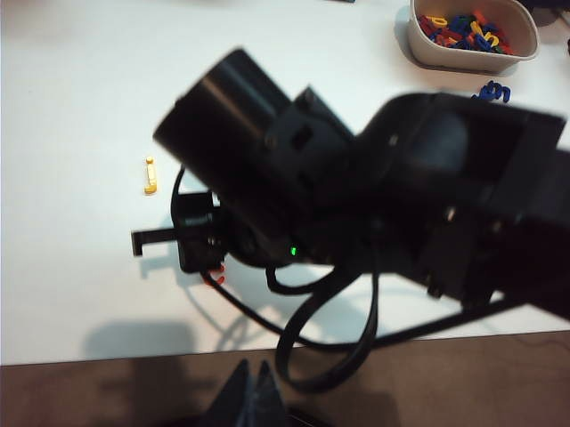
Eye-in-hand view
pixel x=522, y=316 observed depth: 0.463 meters.
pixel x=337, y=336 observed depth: 0.415 meters.
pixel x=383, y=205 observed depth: 0.132 meters.
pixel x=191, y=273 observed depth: 0.294 meters.
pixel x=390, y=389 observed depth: 0.986 meters.
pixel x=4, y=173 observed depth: 0.405 meters.
